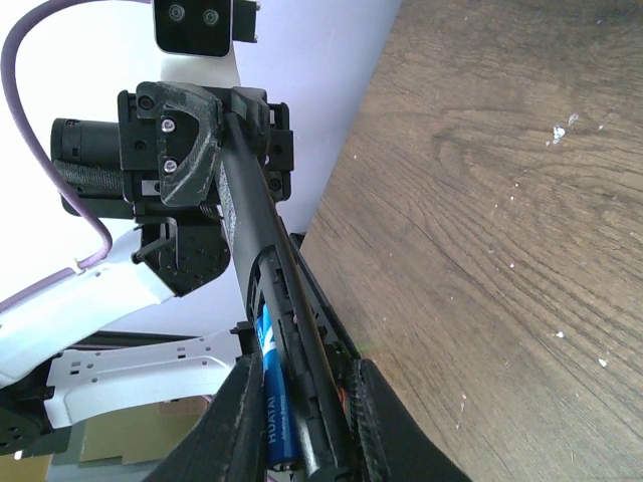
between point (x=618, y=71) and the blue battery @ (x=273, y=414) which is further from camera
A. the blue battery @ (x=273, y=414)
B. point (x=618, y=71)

B.

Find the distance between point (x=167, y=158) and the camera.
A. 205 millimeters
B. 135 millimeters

A.

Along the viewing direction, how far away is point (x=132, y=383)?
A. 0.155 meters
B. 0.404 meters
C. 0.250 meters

B.

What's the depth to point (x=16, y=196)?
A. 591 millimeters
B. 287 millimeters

A.

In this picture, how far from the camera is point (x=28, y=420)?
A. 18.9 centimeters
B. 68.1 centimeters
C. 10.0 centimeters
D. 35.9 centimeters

D.

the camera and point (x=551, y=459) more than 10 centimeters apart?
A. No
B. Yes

B.

